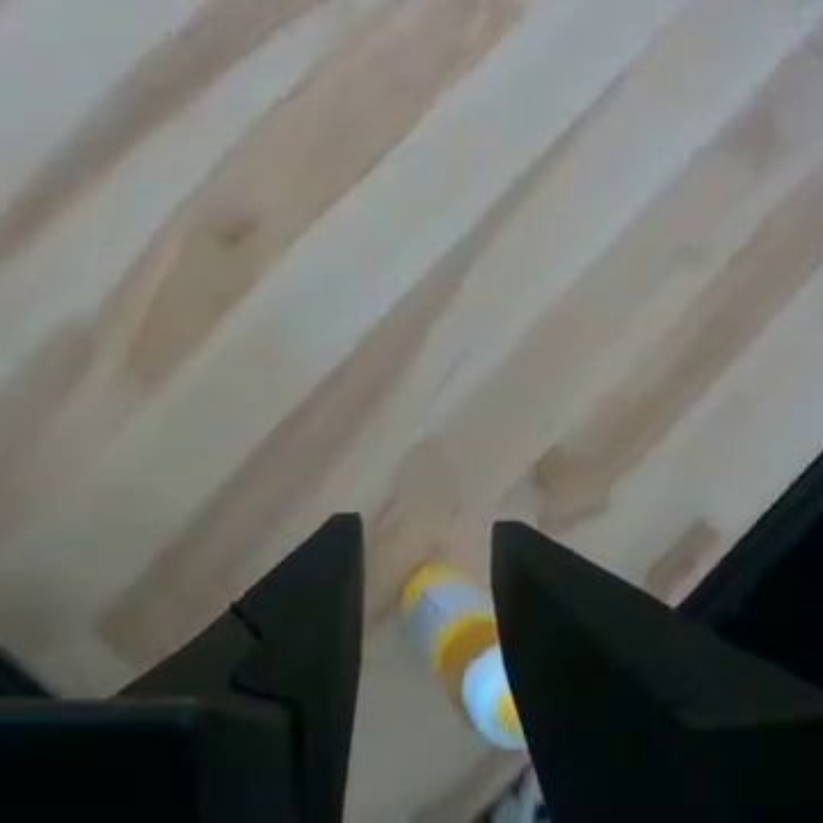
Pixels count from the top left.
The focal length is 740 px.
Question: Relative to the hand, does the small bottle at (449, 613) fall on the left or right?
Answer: Relative to the gripper, the small bottle at (449, 613) is on the right.

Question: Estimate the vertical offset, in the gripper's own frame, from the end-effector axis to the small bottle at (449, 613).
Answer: The up/down offset of the small bottle at (449, 613) from the tool axis, in the tool frame, is 10 cm down.

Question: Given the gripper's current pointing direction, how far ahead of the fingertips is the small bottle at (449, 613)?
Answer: The remaining forward travel before the fingers are even with the small bottle at (449, 613) is 13 cm.

